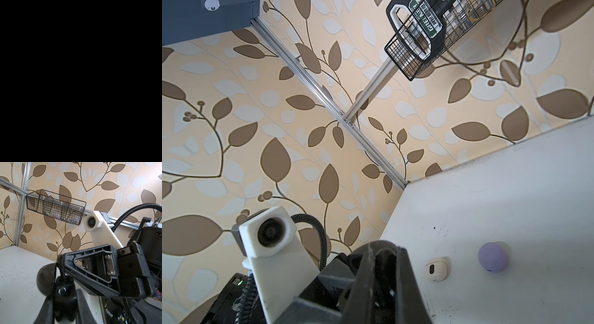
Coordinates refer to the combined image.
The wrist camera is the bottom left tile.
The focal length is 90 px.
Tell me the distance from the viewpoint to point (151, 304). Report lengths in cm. About 64.6 centimeters.
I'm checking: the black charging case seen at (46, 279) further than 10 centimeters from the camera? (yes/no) No.
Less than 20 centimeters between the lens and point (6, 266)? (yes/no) No.
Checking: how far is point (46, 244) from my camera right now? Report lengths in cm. About 73.5 centimeters.
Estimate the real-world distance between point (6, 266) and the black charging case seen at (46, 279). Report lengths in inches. About 20.5 inches.
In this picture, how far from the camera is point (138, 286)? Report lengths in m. About 0.115 meters.
